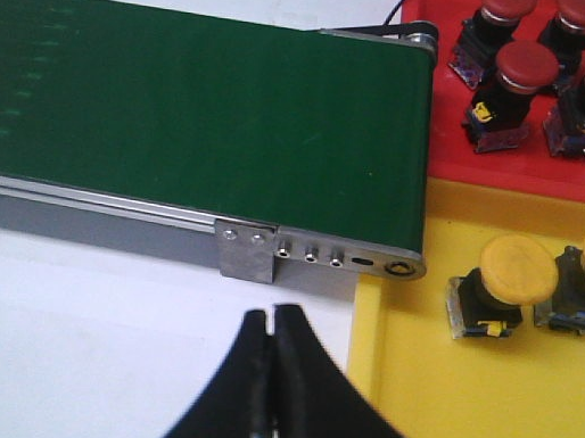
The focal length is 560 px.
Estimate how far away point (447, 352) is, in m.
0.332
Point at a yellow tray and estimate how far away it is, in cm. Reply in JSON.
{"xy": [528, 407], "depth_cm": 31.6}
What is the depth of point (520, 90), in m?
0.353
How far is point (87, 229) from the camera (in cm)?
37.2
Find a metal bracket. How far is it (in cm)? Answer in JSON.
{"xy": [245, 245], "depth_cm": 31.3}
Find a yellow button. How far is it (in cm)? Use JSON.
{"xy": [518, 269], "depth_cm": 27.7}
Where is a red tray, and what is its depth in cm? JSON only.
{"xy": [445, 0], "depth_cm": 49.7}
